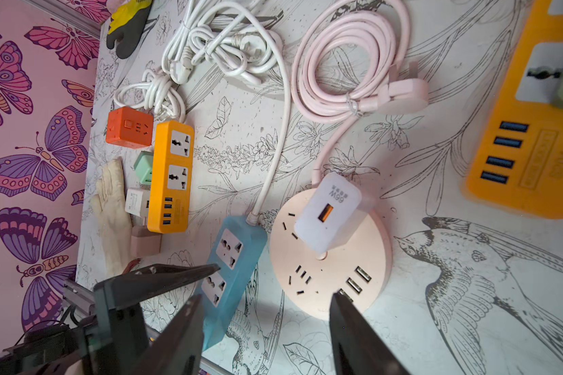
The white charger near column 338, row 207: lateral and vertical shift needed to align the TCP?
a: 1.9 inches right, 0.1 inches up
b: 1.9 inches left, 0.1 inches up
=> a
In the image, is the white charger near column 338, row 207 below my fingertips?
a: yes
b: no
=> b
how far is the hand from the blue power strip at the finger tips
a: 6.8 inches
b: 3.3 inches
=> a
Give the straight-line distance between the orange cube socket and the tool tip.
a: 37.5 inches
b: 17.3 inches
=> b
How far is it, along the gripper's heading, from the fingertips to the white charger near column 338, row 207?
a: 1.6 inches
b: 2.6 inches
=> b
